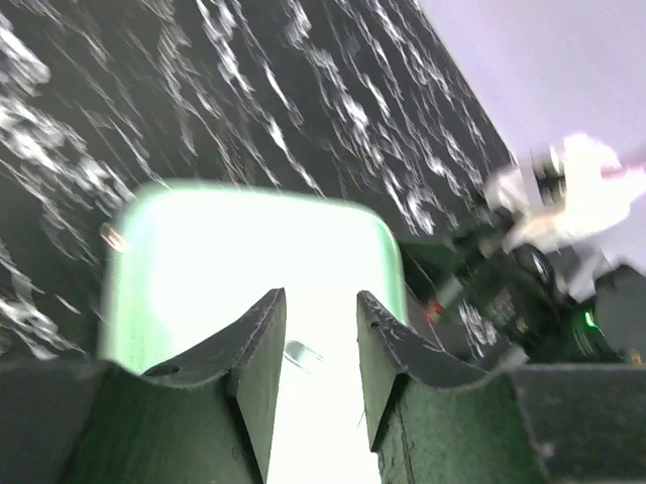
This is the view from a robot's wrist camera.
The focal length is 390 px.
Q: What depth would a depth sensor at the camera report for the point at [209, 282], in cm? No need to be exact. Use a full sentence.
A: The point at [209, 282] has a depth from the camera of 32 centimetres.
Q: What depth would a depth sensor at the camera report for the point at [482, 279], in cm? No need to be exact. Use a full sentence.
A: The point at [482, 279] has a depth from the camera of 30 centimetres.
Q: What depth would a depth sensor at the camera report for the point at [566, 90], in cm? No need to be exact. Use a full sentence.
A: The point at [566, 90] has a depth from the camera of 60 centimetres.
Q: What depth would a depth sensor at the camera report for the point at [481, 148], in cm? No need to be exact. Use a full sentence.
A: The point at [481, 148] has a depth from the camera of 61 centimetres.
